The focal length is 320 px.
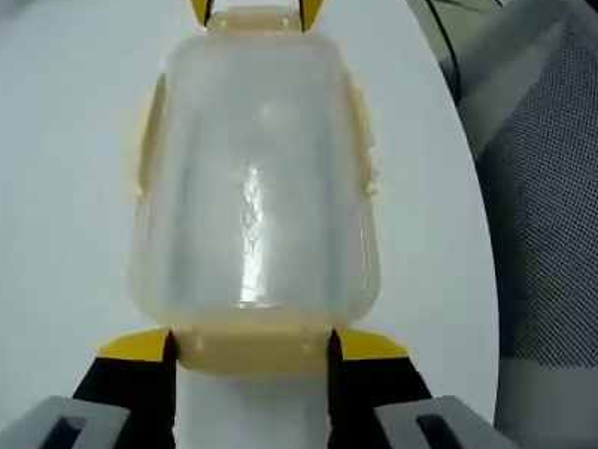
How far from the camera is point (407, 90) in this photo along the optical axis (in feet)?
0.868

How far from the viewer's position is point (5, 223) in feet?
0.620

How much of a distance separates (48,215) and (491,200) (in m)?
0.401

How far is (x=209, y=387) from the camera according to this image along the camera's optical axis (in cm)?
17.7

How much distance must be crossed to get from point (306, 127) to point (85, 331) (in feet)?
0.696

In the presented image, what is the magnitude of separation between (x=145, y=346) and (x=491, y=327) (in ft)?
0.764

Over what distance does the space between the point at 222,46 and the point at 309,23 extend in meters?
0.075

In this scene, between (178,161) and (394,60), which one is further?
(394,60)

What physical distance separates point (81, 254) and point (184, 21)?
25.8cm

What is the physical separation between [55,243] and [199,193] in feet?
0.428

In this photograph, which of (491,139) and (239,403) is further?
(491,139)

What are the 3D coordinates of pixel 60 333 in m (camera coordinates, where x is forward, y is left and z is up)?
(0.173, 0.169, -0.087)

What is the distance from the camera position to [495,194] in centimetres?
26.6

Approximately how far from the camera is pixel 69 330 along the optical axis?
175mm

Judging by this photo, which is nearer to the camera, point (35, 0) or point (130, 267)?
point (130, 267)

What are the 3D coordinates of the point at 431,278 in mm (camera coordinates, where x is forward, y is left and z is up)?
(212, -96, -40)

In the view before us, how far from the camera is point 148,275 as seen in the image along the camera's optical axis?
0.175 metres

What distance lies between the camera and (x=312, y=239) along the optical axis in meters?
0.189

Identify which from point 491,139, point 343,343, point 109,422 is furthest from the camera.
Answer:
point 491,139

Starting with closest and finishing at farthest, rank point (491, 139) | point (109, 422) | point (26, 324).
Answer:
point (109, 422), point (26, 324), point (491, 139)

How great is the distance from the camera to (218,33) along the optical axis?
0.581 feet

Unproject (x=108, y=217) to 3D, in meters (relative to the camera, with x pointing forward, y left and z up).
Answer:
(0.203, 0.140, 0.002)

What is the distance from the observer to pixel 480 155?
282 millimetres
